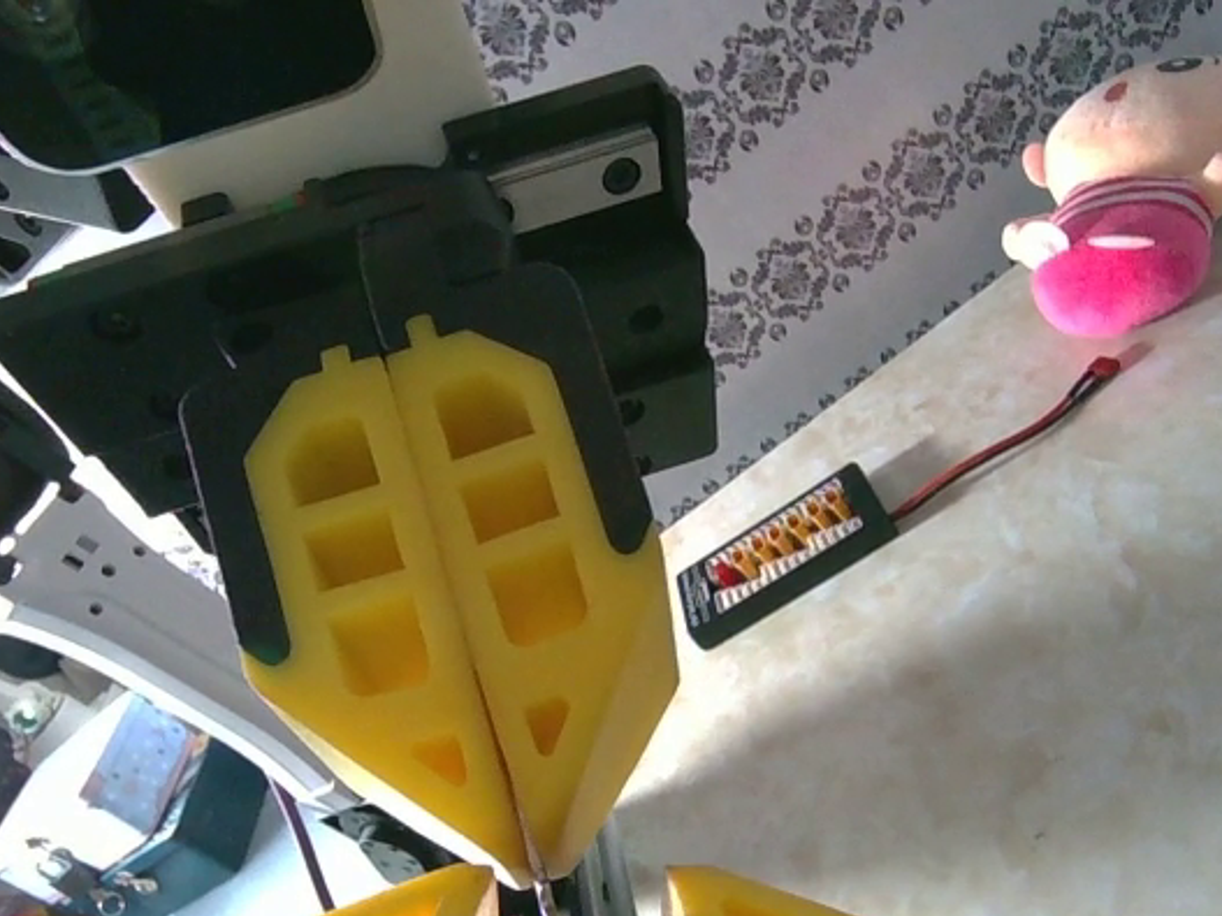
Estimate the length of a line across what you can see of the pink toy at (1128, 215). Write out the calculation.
Physical span ≈ 16.2 cm
Edges: (1098, 335), (1167, 61)
Span in the image = √((1167 - 1098)² + (335 - 61)²) = 283 px
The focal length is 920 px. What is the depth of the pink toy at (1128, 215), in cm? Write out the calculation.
Distance = focal length · physical span / span in the image = 920 · 16.2 / 283 = 52.7 cm
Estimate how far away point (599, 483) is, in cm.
10.7
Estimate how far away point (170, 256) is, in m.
0.122
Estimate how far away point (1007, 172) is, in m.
0.677
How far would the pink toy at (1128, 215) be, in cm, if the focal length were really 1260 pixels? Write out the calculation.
Distance = focal length · physical span / span in the image = 1260 · 16.2 / 283 = 72.1 cm
